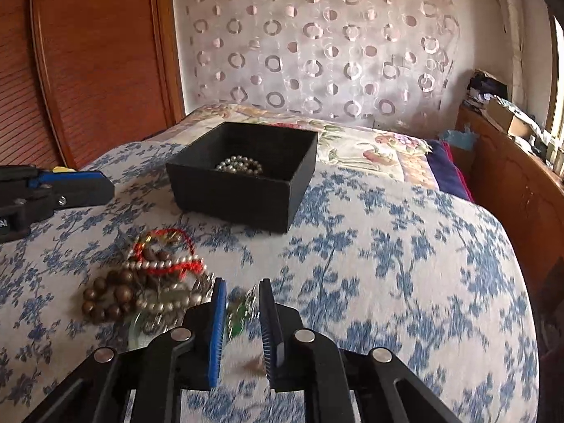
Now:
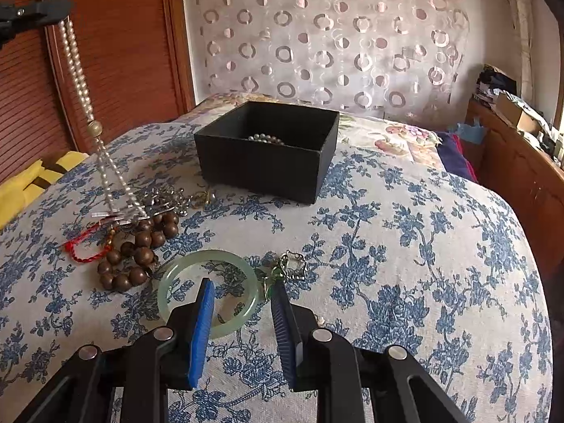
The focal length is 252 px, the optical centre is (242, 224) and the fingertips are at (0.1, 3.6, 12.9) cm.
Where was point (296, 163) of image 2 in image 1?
[265, 194]
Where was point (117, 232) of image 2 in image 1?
[93, 262]
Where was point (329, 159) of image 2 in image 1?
[305, 184]
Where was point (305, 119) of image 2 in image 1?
[282, 142]
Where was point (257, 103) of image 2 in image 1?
[233, 125]
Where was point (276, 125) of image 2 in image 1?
[252, 149]
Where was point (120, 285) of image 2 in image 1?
[96, 316]
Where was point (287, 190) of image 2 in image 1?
[258, 219]
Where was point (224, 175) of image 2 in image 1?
[196, 203]
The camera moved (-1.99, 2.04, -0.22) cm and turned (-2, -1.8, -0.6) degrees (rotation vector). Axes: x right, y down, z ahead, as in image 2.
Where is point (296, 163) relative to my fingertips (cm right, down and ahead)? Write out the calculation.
In image 1: (265, 194)
Lens distortion: too large to triangulate
Estimated depth ≈ 20.7 cm
Right of the camera ≈ 4.6 cm
Down from the camera ≈ -5.2 cm
From the fingertips = (right, down, depth) − fingertips = (4.6, -5.2, 20.7) − (0.1, 3.6, 12.9) = (4.5, -8.8, 7.8) cm
If I closed now, would that point be between the fingertips? no
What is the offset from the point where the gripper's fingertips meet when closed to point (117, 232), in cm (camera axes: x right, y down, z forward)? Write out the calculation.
In image 1: (93, 262)
Lens distortion: too large to triangulate
Estimated depth ≈ 22.4 cm
Right of the camera ≈ -12.1 cm
Down from the camera ≈ 0.7 cm
From the fingertips = (right, down, depth) − fingertips = (-12.1, 0.7, 22.4) − (0.1, 3.6, 12.9) = (-12.2, -2.9, 9.5) cm
If I closed now, would that point be between the fingertips? no
